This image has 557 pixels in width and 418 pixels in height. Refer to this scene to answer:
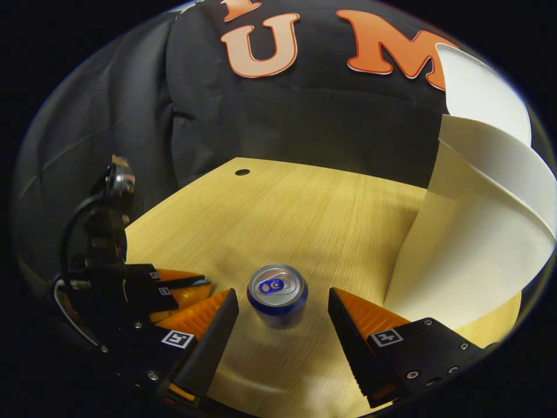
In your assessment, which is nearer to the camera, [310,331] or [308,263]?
[310,331]

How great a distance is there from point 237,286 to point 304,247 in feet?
0.501

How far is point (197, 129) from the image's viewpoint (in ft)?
2.035

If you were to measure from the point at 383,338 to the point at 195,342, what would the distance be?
0.094m

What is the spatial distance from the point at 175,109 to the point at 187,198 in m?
0.415

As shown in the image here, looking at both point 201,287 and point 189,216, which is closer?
point 201,287

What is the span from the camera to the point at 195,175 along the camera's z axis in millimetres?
724

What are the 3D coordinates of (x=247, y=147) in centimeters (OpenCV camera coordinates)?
(-13.1, -29.4, 73.8)

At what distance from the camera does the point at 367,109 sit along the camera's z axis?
1.304 ft

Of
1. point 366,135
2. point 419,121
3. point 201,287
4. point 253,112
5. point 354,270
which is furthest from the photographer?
point 253,112

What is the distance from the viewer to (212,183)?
0.604 m

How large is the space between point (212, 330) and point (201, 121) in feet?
2.474

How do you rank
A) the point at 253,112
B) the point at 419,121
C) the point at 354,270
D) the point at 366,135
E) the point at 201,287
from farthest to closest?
the point at 253,112
the point at 366,135
the point at 419,121
the point at 354,270
the point at 201,287

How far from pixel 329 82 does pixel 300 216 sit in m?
0.431

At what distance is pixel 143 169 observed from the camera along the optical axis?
0.550 meters

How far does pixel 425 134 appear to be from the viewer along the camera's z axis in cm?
35.1

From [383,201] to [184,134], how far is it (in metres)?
0.743

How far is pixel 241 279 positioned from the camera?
29.1cm

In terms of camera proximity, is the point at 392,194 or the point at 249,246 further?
the point at 392,194

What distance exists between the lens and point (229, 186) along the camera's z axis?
0.575 meters

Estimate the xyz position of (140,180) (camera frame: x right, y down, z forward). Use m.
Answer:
(-0.545, -0.131, 0.572)

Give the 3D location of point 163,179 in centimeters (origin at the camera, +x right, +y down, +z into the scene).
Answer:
(-45.1, -13.7, 61.8)

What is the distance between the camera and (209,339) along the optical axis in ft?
0.230
